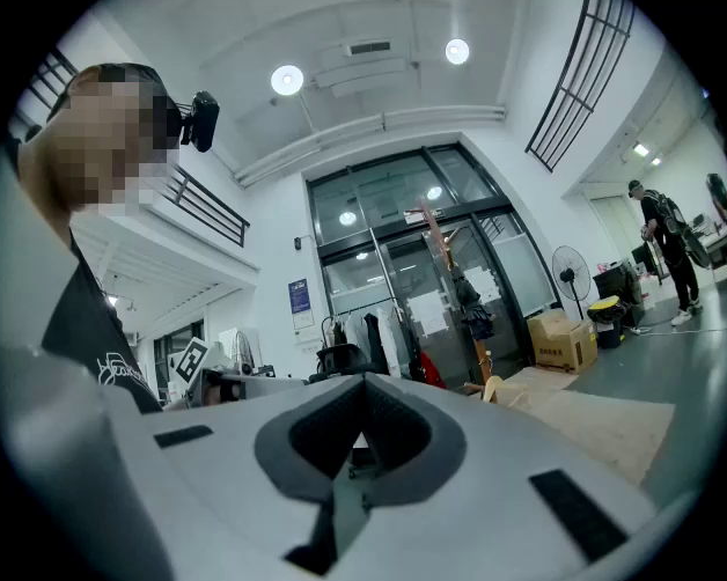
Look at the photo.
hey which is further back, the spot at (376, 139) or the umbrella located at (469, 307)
The spot at (376, 139) is the farther one.
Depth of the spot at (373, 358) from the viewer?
I'd say 164.1 cm.
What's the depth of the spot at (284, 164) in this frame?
269.5 cm, roughly.
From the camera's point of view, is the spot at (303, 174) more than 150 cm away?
Yes
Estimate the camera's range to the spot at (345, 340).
About 177.2 cm.
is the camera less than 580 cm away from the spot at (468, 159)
Yes
